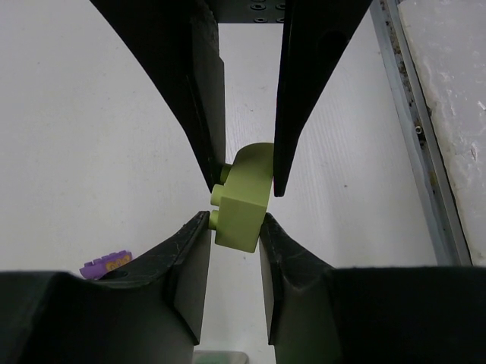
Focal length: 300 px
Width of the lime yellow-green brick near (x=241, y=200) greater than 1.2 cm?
Yes
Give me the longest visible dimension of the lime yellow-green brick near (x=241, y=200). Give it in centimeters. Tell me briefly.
I'd say 5.1 cm.
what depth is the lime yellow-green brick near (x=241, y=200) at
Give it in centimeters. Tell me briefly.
Depth: 12.2 cm.
